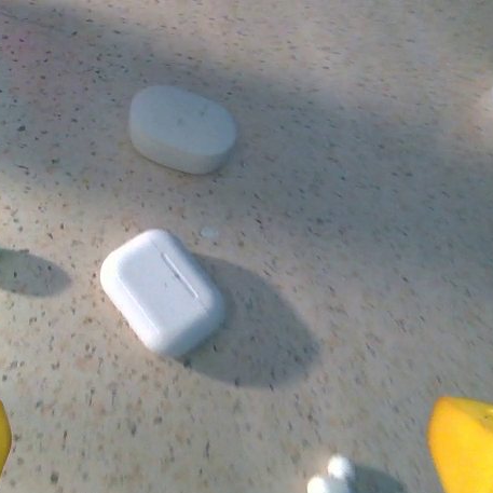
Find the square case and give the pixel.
(162, 289)

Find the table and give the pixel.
(382, 216)

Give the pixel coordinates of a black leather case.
Can't see any black leather case.

